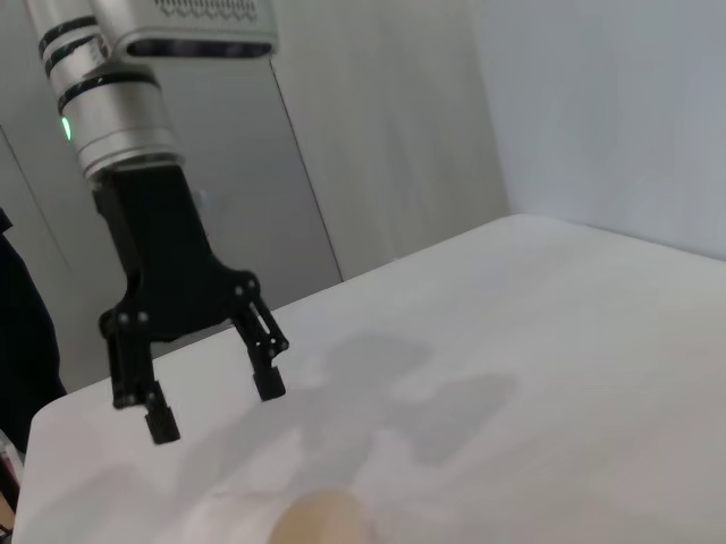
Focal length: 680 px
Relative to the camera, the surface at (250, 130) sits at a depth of 159 centimetres.
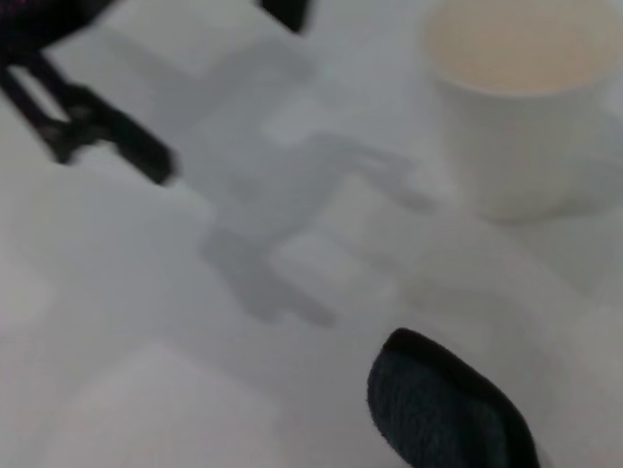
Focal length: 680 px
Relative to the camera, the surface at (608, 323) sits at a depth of 27 centimetres.
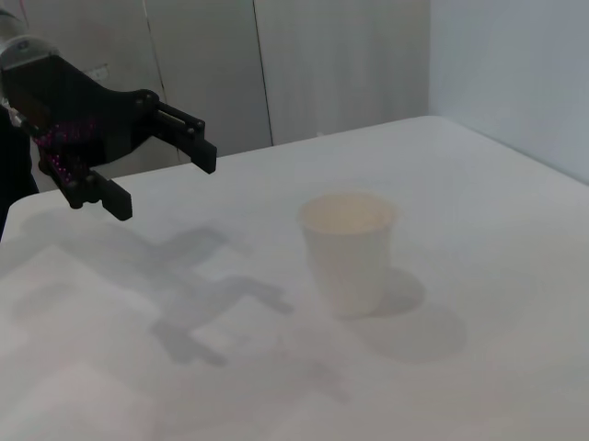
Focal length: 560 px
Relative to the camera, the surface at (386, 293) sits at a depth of 46 centimetres.
